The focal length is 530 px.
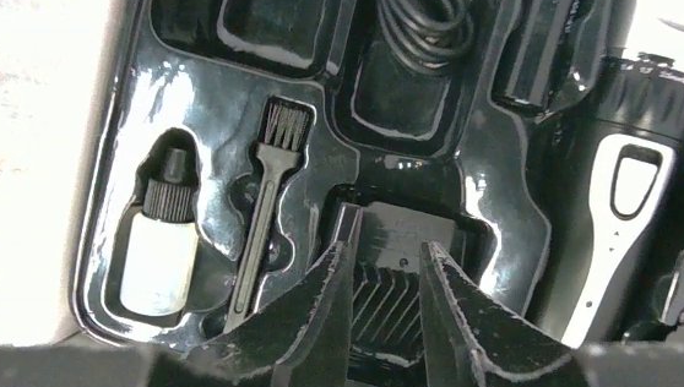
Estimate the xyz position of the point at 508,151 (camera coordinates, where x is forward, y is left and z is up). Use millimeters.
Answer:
(160, -51, 13)

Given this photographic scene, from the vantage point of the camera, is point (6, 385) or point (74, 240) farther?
point (74, 240)

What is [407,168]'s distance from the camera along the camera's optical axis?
0.167 m

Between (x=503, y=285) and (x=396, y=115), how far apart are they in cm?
6.8

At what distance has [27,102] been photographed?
0.732ft

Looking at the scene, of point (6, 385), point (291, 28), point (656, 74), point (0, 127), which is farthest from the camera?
point (0, 127)

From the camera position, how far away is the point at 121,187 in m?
0.168

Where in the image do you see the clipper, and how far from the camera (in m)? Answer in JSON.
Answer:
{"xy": [631, 153], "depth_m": 0.158}

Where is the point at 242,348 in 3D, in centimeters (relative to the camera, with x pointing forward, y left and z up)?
(7.7, 1.4, -2.2)

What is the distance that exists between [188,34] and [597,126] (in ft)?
0.440

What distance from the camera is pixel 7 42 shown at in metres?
0.220

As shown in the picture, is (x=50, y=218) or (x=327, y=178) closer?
(x=327, y=178)

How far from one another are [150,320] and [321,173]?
73 mm

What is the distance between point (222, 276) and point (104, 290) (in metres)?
0.037

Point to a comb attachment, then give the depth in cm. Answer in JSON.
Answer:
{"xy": [385, 316], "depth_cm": 17.5}

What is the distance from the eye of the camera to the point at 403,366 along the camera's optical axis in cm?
17.7

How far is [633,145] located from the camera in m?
0.157

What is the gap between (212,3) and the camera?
0.193 m

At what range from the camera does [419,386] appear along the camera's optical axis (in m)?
0.174
